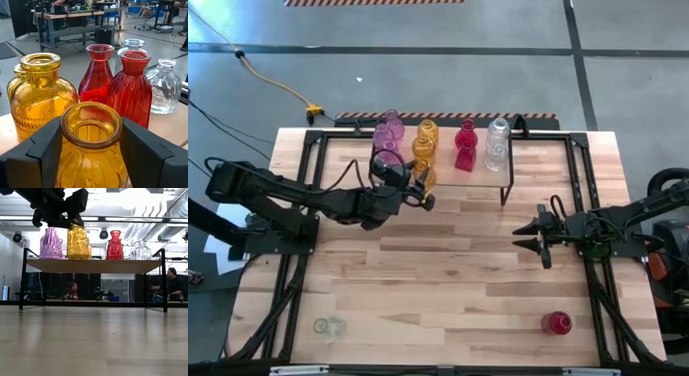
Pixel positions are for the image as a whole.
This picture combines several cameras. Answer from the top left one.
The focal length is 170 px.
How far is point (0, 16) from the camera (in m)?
5.565
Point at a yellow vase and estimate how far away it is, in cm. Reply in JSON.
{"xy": [42, 99], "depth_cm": 14.9}
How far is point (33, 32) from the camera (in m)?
5.151
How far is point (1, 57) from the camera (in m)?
3.686
